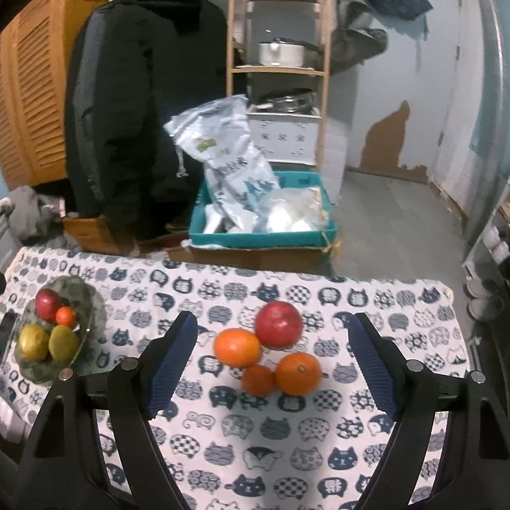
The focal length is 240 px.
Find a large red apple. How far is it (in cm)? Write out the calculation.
Pixel: (277, 321)
Edges: (255, 325), (302, 325)
Size in pixels = 302 − 255 = 47 px
Physical size ≈ 6.6 cm
Distance from the camera = focal length × physical size / size in pixels = 240 × 6.6 / 47 = 33.7 cm
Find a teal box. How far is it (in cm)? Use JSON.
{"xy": [288, 179], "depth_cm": 72.2}
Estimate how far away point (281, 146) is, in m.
0.699
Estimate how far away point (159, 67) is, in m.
0.422
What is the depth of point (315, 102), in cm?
72.6
